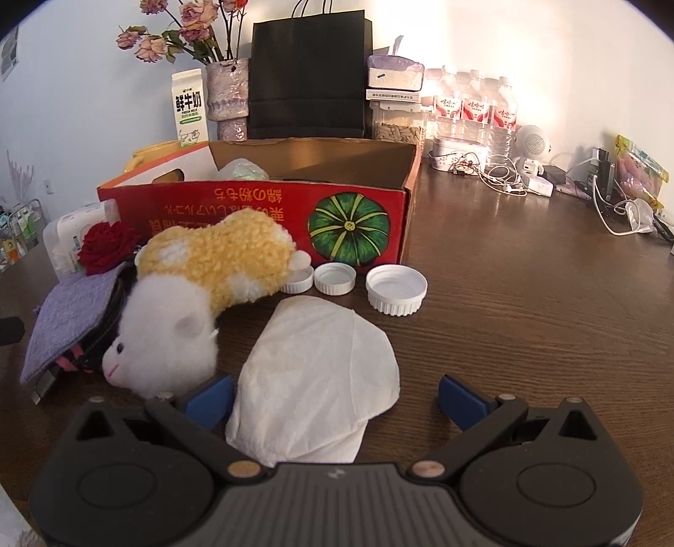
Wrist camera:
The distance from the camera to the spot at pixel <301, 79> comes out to 51.1 centimeters.
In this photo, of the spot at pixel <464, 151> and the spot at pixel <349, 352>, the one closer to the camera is the spot at pixel <349, 352>.
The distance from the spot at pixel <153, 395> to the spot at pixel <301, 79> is 63.0 centimeters.
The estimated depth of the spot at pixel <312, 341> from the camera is 14.5 centimeters.
